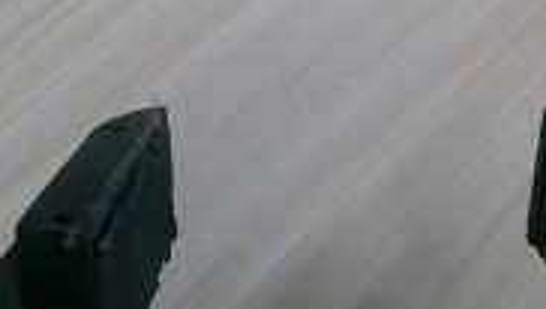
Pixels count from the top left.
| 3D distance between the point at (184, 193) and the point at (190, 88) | 2.8 centimeters |
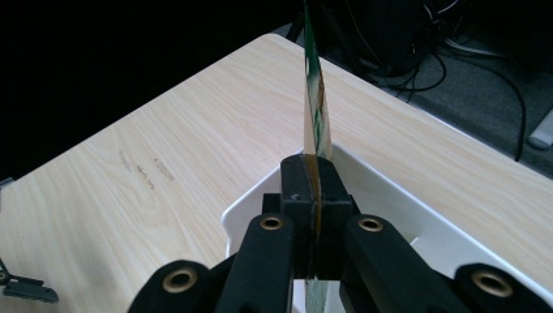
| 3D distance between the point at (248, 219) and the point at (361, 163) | 11.0 centimeters |
